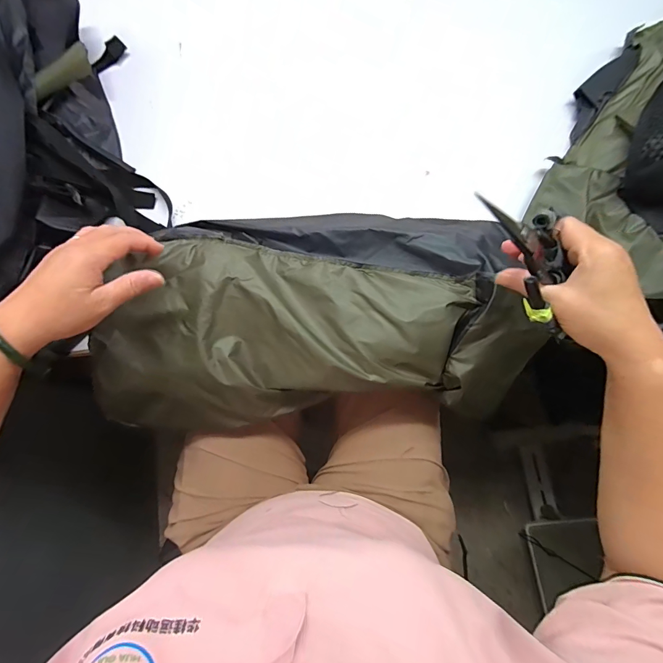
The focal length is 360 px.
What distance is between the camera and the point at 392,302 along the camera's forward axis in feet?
1.294

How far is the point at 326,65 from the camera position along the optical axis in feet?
1.845

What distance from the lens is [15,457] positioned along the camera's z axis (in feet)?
1.789

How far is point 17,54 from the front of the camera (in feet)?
1.480

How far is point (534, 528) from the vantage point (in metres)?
1.003

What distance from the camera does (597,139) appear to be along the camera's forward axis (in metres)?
0.472

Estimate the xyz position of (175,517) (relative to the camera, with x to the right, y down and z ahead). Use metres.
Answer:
(-0.215, 0.255, 0.497)

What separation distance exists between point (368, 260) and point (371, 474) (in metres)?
0.290

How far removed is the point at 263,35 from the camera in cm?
56.2

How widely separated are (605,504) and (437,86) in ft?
1.893

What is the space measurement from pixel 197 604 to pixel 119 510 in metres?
0.569

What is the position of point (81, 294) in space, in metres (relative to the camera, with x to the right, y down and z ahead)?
(-0.210, -0.031, 0.304)

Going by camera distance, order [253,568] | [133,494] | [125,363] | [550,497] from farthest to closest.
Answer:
[550,497], [133,494], [125,363], [253,568]

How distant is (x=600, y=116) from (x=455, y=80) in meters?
0.206

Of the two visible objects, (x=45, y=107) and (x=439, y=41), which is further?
(x=439, y=41)

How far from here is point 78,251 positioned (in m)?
0.311

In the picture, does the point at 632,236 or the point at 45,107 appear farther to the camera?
the point at 45,107

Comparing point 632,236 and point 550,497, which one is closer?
point 632,236

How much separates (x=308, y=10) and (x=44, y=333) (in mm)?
602

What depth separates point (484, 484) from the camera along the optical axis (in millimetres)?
1153

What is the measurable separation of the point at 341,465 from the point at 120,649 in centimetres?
35.1

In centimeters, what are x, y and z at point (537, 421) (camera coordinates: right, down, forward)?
(60.4, 26.4, 106.2)

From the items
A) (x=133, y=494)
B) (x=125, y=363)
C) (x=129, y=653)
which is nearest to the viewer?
(x=129, y=653)
